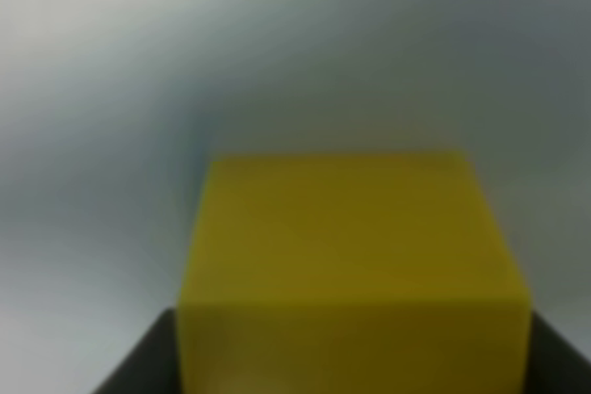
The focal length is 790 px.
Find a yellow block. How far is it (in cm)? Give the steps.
Location: (355, 310)
Opposite edges: (179, 304), (529, 304)
Size in the image = 529 − 179 = 350 px
True size ≈ 4.0 cm
Distance from the camera = focal length × true size ÷ size in the image = 790 × 4.0 ÷ 350 = 9.0 cm
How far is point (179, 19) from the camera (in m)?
0.113
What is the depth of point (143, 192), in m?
0.123
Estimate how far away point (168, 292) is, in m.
0.129
